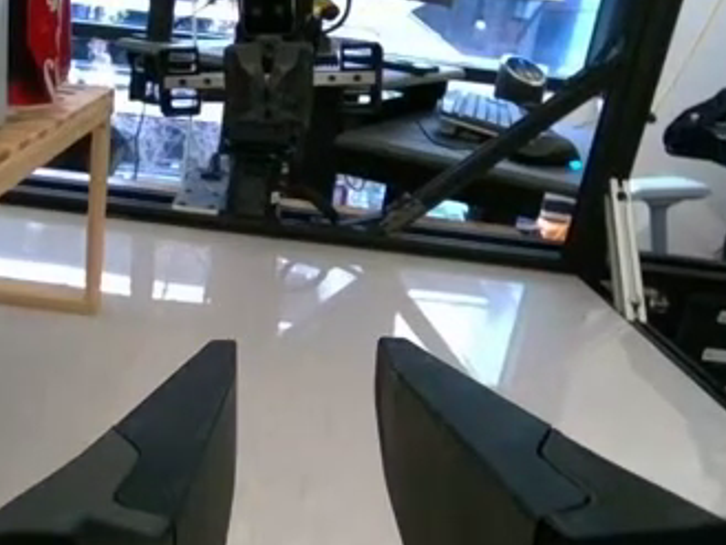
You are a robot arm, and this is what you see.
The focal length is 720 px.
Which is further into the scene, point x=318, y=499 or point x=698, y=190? Point x=698, y=190.
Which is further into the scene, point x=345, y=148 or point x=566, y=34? Point x=566, y=34.
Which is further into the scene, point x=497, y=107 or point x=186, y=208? Point x=497, y=107.
